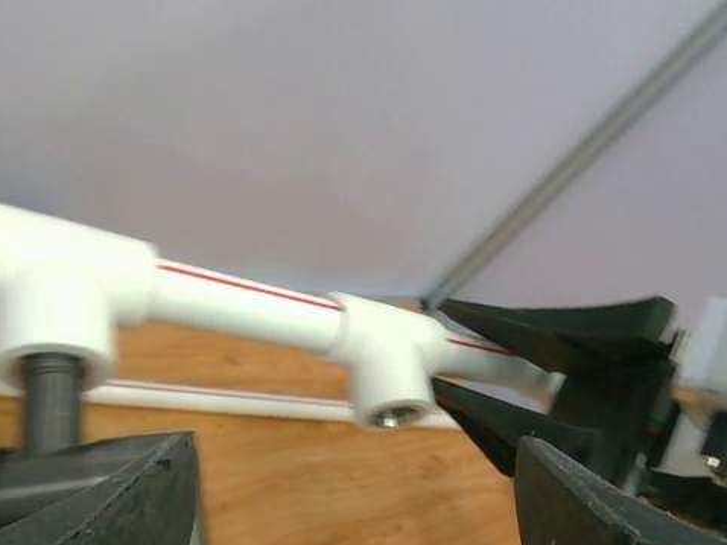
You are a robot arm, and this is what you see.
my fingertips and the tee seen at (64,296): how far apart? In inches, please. 4.7
